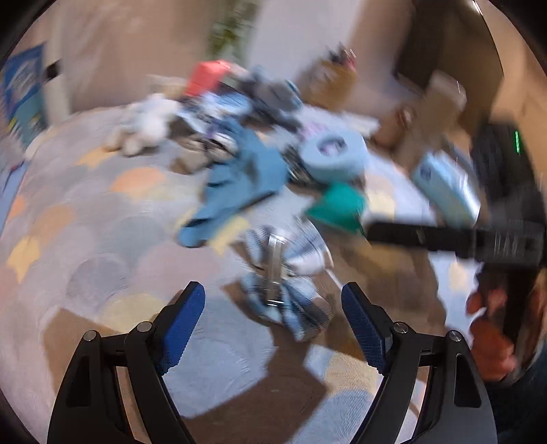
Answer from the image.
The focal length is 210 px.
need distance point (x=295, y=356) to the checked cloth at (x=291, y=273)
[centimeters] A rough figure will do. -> 6
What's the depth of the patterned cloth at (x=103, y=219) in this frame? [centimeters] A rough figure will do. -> 13
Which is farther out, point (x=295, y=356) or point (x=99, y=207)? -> point (x=99, y=207)
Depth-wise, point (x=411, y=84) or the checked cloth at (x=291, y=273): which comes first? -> checked cloth at (x=291, y=273)
